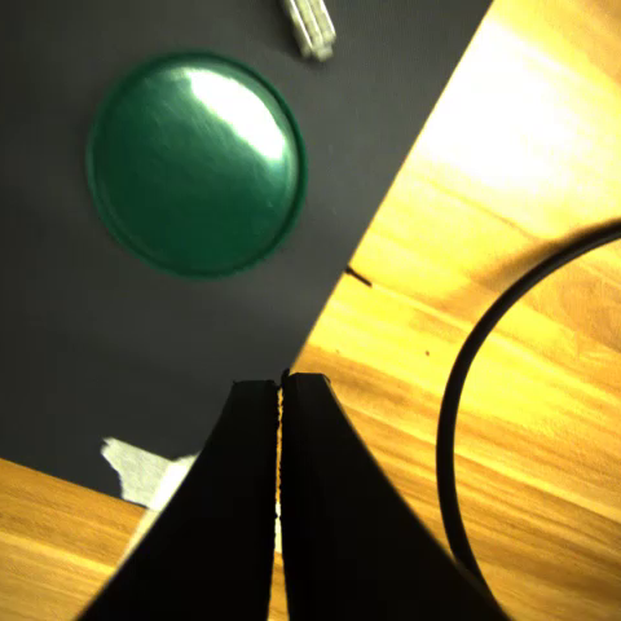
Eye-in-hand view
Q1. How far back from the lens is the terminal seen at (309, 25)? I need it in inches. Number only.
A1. 10.5

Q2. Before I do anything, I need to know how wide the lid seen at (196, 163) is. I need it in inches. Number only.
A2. 3.1

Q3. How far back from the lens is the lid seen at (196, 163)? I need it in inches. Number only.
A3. 11.3

